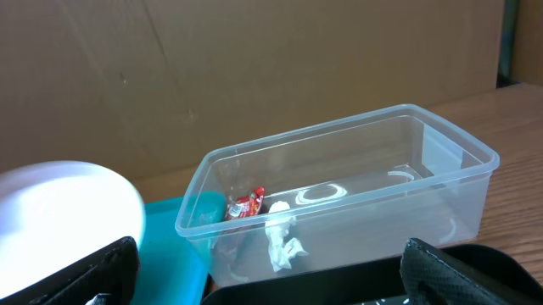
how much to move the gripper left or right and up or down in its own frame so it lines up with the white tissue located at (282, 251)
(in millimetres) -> Move the gripper 13 millimetres to the right and 143 millimetres down.
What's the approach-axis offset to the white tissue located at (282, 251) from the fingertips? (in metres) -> About 0.147 metres.
